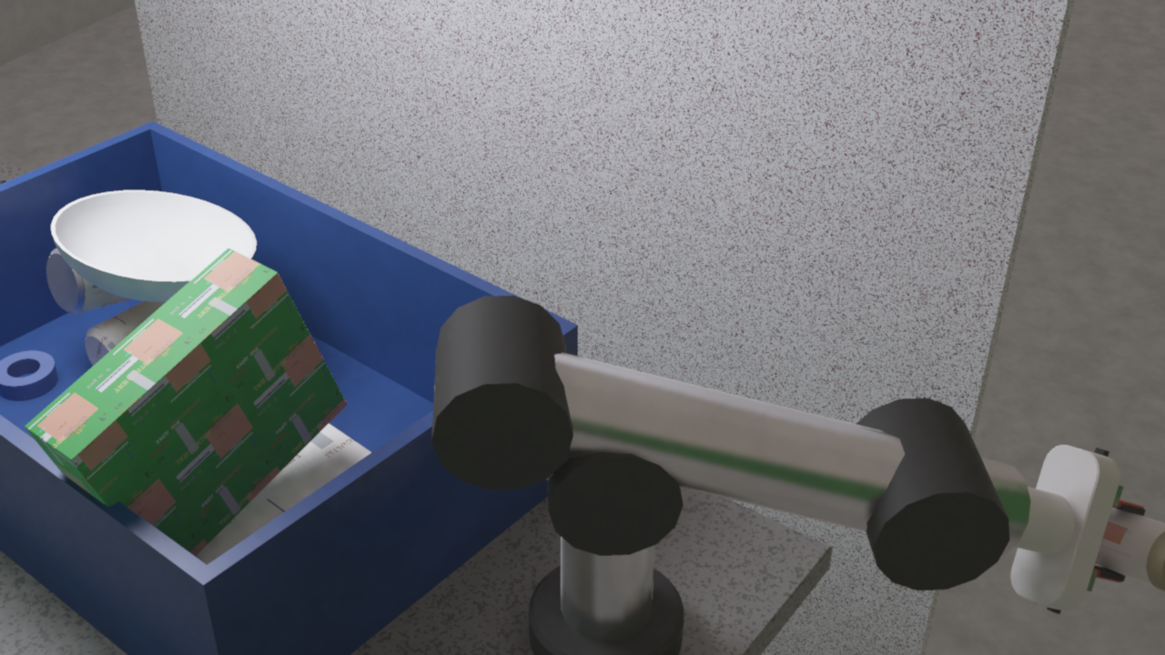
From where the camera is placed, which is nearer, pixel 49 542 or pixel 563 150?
pixel 49 542

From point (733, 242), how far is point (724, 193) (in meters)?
0.060

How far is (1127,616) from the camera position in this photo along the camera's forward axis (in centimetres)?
236.7

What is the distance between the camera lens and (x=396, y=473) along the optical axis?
3.443 feet

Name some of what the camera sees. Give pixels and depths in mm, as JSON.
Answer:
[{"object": "bowl", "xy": [146, 240], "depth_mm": 1358}, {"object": "box", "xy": [196, 404], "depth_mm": 1015}]

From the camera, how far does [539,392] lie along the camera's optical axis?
897mm

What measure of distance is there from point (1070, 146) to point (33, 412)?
316.4cm

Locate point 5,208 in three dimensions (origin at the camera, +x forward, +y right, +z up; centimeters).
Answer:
(136.8, -57.9, 11.9)

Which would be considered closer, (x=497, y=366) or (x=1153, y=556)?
(x=497, y=366)

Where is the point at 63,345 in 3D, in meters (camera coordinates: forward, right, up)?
(1.428, -0.544, -0.019)

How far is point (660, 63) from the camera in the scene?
1464mm

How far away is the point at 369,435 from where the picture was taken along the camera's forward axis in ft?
4.307

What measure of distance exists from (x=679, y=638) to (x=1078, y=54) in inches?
146.97

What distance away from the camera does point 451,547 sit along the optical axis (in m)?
1.152

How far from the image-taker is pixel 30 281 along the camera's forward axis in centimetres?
142.3

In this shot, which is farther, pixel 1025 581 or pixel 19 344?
pixel 19 344

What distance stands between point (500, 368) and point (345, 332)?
0.532 m

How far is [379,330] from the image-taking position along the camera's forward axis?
4.453ft
